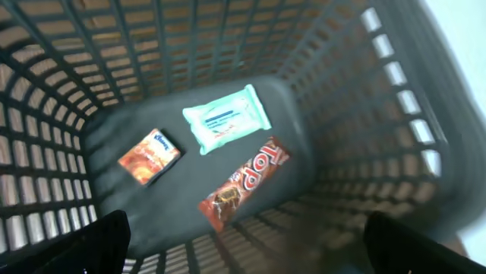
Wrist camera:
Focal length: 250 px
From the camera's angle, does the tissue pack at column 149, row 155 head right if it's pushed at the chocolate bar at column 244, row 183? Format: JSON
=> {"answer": "yes"}
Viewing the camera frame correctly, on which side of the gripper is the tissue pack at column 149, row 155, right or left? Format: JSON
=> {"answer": "left"}
